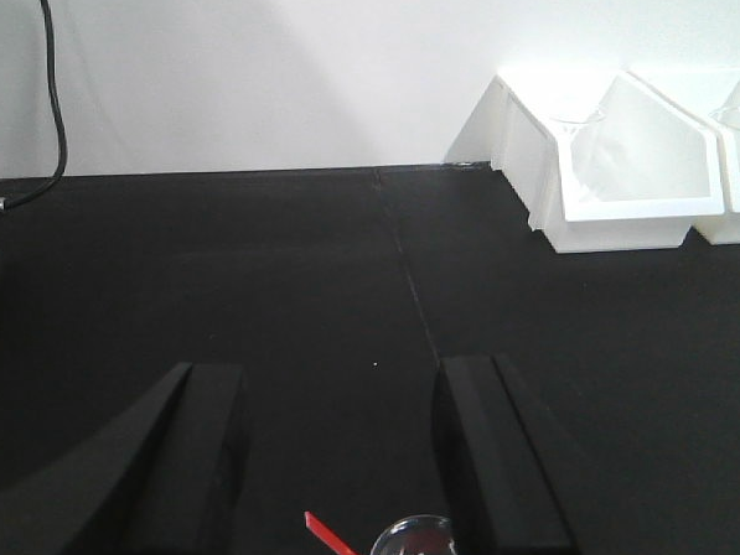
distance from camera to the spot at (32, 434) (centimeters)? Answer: 41.9 centimetres.
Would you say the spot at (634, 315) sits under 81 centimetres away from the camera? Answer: Yes.
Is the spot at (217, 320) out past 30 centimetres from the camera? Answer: Yes.
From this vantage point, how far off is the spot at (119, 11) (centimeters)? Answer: 61.0 centimetres.
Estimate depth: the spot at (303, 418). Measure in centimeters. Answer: 44.1 centimetres.
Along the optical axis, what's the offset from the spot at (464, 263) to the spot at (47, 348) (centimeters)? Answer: -11.4 centimetres.
